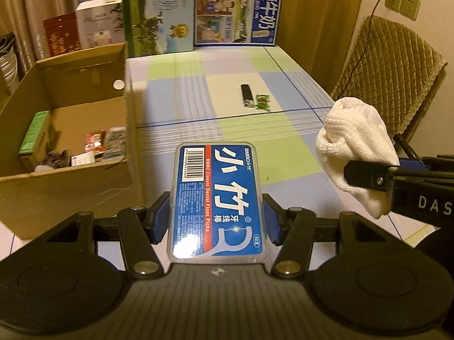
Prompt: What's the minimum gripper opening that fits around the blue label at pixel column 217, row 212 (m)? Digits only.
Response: 0.047

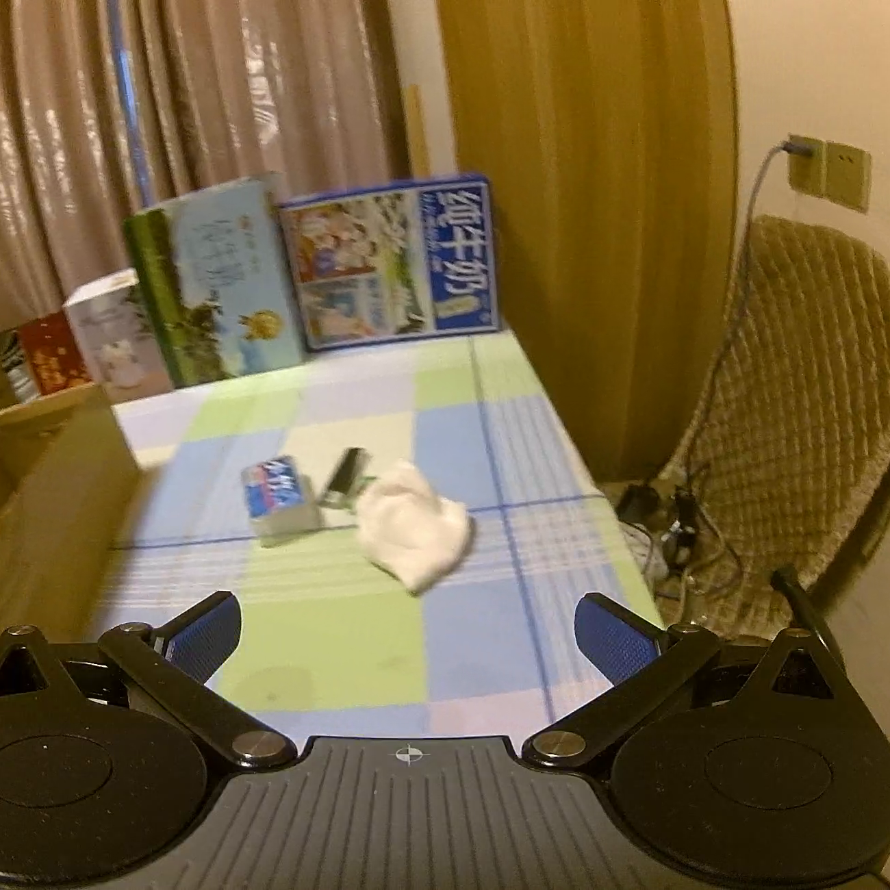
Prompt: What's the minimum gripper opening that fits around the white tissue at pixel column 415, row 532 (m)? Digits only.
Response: 0.093

